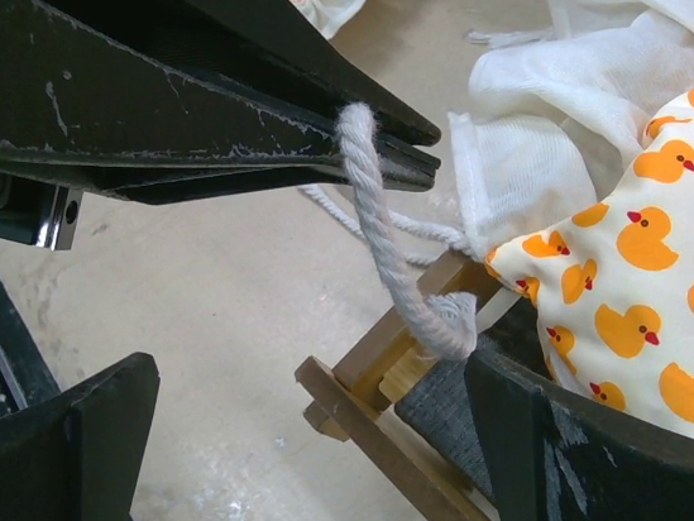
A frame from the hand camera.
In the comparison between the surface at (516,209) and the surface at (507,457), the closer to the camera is the surface at (507,457).
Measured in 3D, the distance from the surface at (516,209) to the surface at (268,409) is 0.189 m.
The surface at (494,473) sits 0.127 m from the camera.
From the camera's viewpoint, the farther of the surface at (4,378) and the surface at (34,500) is the surface at (4,378).
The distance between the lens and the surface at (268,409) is 0.310 m.
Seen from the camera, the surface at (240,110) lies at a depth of 0.096 m.
